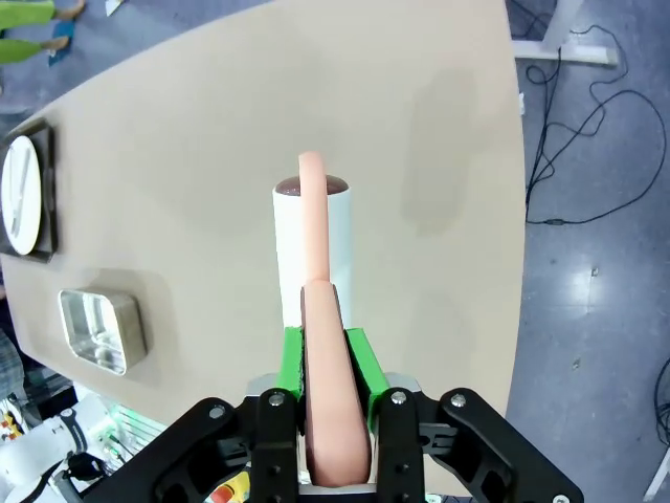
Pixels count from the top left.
[request] Need to know the nearer one: the spot at pixel 356,478 or the spot at pixel 645,350.
[reply] The spot at pixel 356,478.
[request] how far is it the spot at pixel 62,63 to the spot at pixel 611,146
Give it in centimetres.
[reply] 299.2 cm.
[request] What's nearer the camera in this picture, the spot at pixel 62,63 or the spot at pixel 611,146?
[reply] The spot at pixel 611,146.
[request] depth from camera for the spot at pixel 499,99
Give it in centimetres.
[reply] 30.8 cm.
